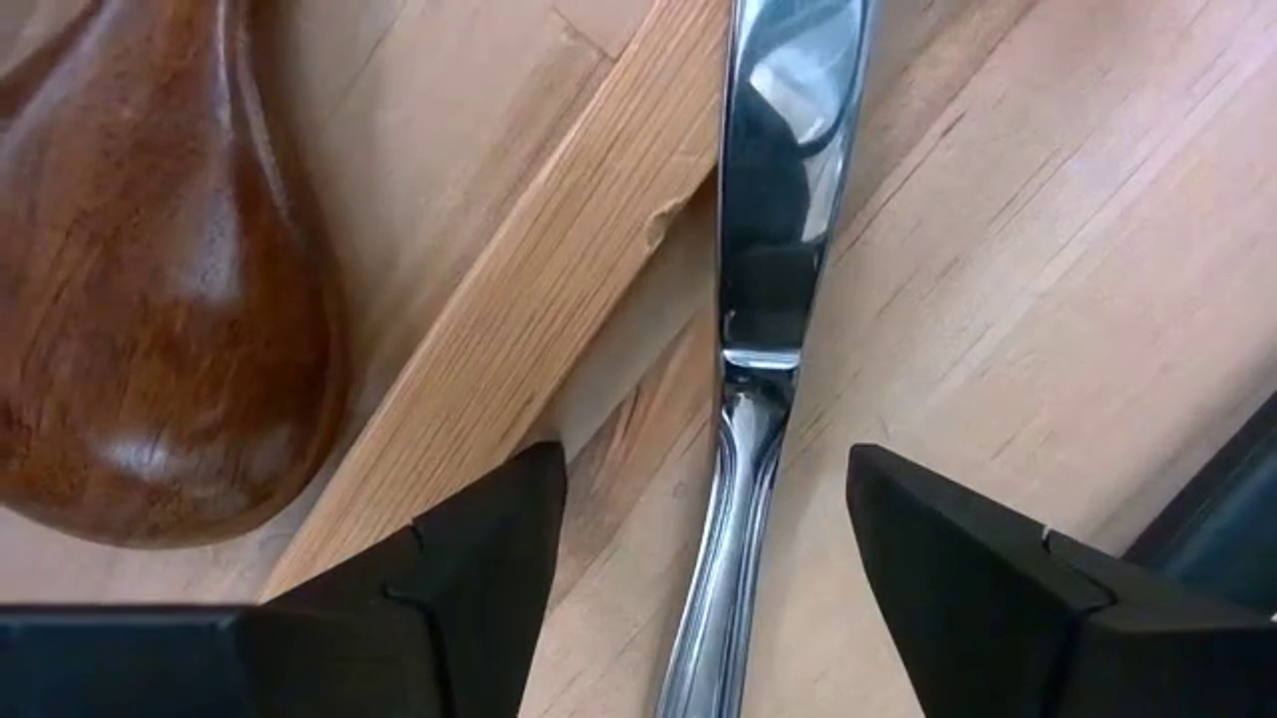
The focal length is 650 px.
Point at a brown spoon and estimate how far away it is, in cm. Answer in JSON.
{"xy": [150, 280], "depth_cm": 8.2}
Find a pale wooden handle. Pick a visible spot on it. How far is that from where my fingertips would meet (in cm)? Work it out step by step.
Where the fingertips would meet: at (702, 477), depth ≈ 11.0 cm
Pale wooden handle: at (519, 342), depth ≈ 8.9 cm
Forward = object depth - fingertip depth = 8.9 - 11.0 = -2.1 cm
Right of the fingertips ≈ -2.7 cm
Down from the fingertips ≈ -2.2 cm
Distance = √(forward² + right² + down²) = √((-2.1)² + (-2.7)² + (-2.2)²) = 4.1 cm
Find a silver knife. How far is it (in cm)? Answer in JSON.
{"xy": [769, 300], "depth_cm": 8.5}
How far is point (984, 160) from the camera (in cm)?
9.7
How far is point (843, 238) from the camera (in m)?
0.095
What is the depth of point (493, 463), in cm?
9.3
